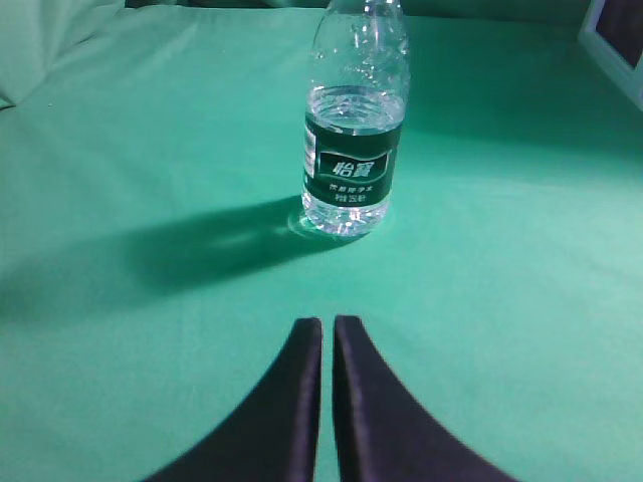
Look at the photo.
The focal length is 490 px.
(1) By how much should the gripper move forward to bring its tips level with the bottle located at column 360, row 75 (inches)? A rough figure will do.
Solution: approx. 7 inches
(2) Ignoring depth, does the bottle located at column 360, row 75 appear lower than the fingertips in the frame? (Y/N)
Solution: N
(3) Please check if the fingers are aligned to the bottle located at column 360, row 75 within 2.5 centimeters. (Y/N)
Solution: N
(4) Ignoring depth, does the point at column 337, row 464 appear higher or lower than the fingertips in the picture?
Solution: lower
